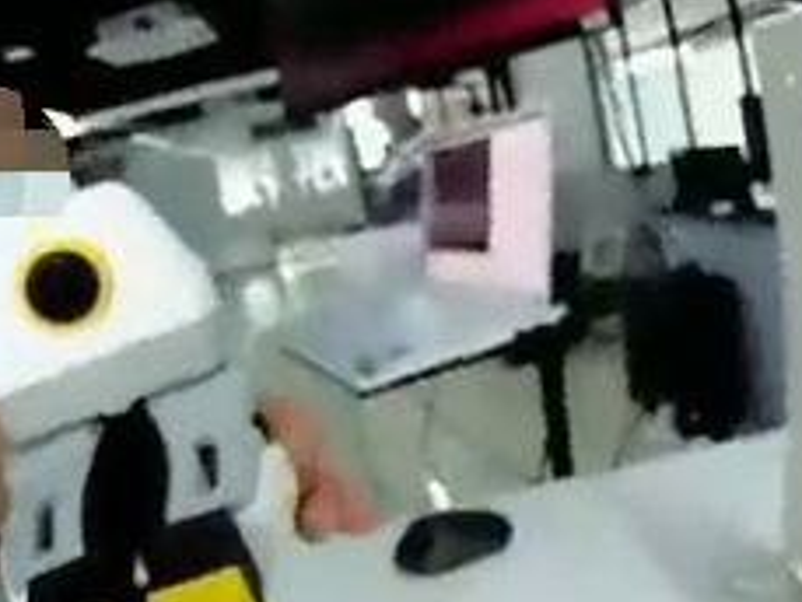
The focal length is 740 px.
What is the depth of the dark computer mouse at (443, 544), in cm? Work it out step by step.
True span ≈ 8.7 cm
Edges: (397, 544), (506, 544)
Apparent span = 506 - 397 = 109 px
Depth = focal length · true span / apparent span = 740 · 8.7 / 109 = 59.1 cm
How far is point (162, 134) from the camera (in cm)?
541.2
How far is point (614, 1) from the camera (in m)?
0.592
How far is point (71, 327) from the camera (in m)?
0.196
